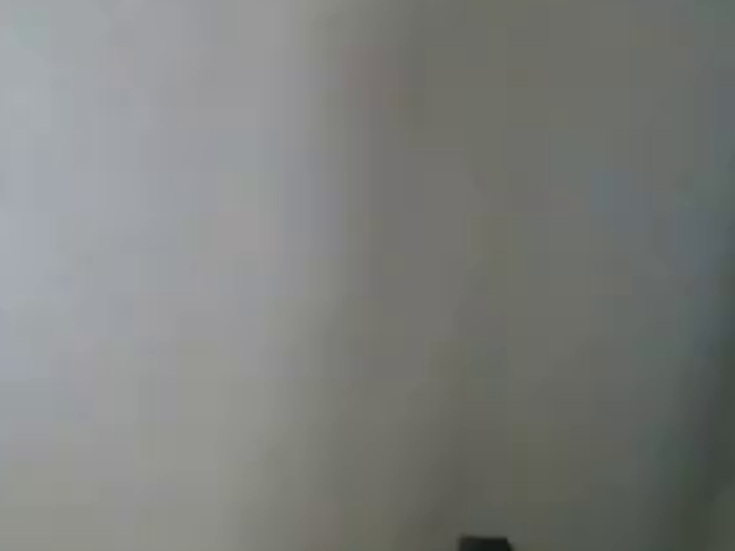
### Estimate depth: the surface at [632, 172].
about 25.3 inches

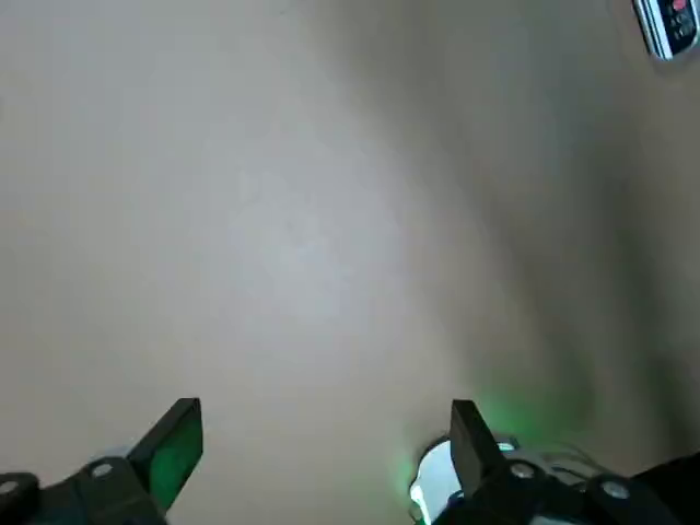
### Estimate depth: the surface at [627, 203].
about 22.3 inches

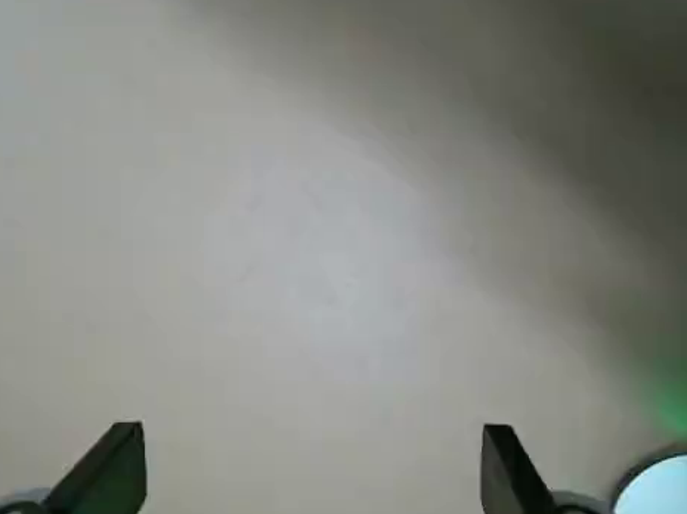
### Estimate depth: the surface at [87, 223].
about 19.4 inches

